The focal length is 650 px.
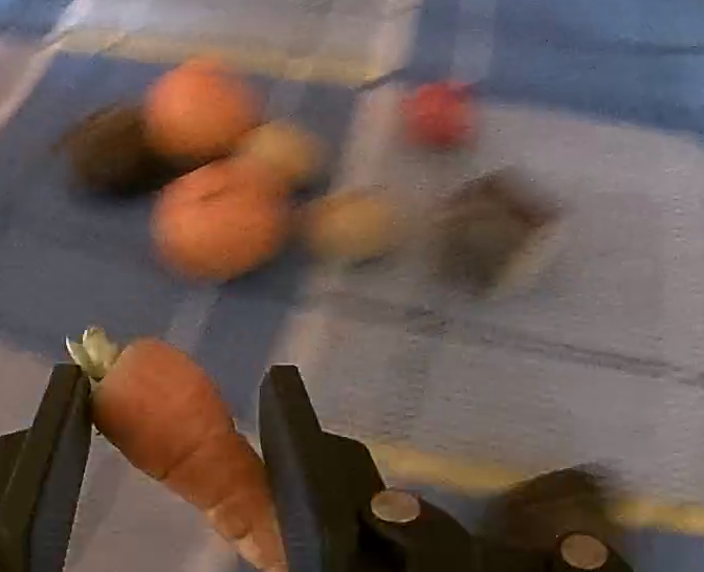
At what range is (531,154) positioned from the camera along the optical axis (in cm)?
24.1

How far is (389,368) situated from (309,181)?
7.8 cm

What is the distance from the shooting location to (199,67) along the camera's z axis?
22.8 cm

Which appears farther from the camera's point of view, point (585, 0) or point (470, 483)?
point (585, 0)

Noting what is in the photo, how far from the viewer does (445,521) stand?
0.259ft

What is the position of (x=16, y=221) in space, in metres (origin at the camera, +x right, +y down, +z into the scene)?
(-0.133, -0.024, 0.231)

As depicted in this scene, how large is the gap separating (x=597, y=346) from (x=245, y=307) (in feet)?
0.390

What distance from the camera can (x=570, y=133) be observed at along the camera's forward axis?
9.67 inches

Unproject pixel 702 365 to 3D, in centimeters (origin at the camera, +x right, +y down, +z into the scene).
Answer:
(12.2, 2.9, 19.6)

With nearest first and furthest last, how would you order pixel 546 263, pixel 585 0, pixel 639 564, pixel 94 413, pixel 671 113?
pixel 94 413, pixel 639 564, pixel 546 263, pixel 671 113, pixel 585 0

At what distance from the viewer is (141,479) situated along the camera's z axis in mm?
182

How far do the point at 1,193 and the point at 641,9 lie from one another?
301 mm

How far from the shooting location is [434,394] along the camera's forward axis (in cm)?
19.7

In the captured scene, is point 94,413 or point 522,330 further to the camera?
point 522,330

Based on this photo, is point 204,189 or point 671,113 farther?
point 671,113

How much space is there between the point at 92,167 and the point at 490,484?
177mm

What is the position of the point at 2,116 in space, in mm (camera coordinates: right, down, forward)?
(-161, -78, 261)

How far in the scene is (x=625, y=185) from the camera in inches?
9.15

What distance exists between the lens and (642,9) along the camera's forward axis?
0.262 meters

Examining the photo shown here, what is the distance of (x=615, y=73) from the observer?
260 millimetres

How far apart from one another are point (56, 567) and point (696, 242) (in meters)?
0.228

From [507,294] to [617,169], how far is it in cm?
7.4

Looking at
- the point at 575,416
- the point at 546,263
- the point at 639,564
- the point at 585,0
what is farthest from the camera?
the point at 585,0
